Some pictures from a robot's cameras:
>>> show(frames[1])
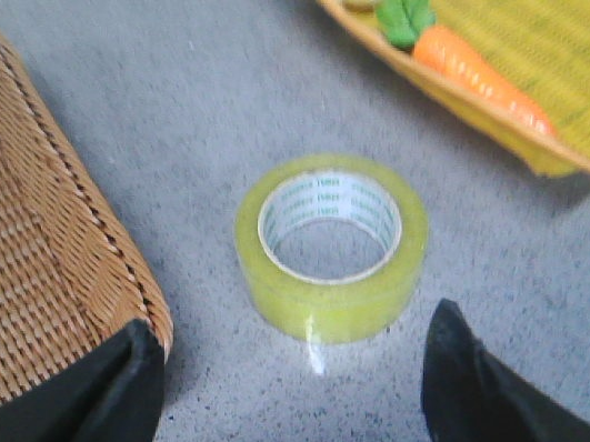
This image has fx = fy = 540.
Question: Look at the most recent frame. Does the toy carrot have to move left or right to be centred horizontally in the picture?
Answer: left

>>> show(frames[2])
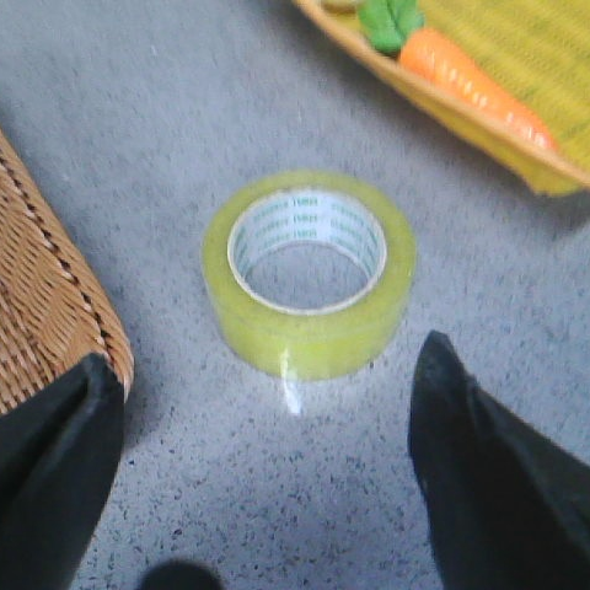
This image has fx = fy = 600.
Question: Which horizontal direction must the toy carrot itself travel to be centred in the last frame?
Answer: left

